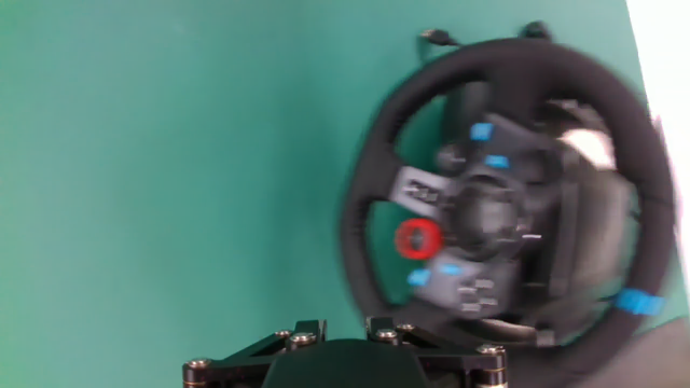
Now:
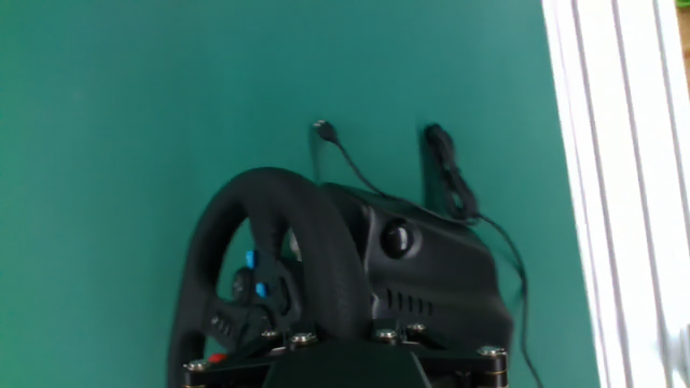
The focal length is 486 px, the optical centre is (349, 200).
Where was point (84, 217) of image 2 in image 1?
[204, 147]
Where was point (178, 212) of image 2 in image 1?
[300, 132]
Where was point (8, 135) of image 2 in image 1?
[107, 71]
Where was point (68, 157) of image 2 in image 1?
[179, 89]
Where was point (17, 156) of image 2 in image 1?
[122, 93]
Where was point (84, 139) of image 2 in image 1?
[194, 68]
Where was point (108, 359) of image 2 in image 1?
[246, 286]
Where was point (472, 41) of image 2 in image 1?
out of view
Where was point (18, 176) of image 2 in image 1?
[126, 113]
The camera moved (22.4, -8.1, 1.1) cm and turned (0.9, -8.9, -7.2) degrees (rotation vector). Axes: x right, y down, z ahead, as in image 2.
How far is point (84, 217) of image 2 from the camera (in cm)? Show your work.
Match in image 1: (204, 147)
Lens distortion: small
Without the rotation = (204, 147) rotated by (-0.9, 8.9, 7.2) degrees = (290, 144)
Parallax in x = 290 − 84 = 206 px
Pixels from centre = 290 − 349 = -59 px
Depth = (focal length × move right − pixels from centre × move ahead) / parallax = (486 × 22.4 − (-59) × 1.1) / 206 = (10886.4 − (-64.9)) / 206 = 10951.3 / 206 = 53.2 cm
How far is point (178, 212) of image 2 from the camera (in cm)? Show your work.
Match in image 1: (300, 132)
Lens distortion: small
Without the rotation = (300, 132) rotated by (-0.9, 8.9, 7.2) degrees = (384, 139)
Parallax in x = 384 − 178 = 206 px
Pixels from centre = 384 − 349 = 35 px
Depth = (focal length × move right − pixels from centre × move ahead) / parallax = (486 × 22.4 − 35 × 1.1) / 206 = (10886.4 − 38.5) / 206 = 10847.9 / 206 = 52.7 cm
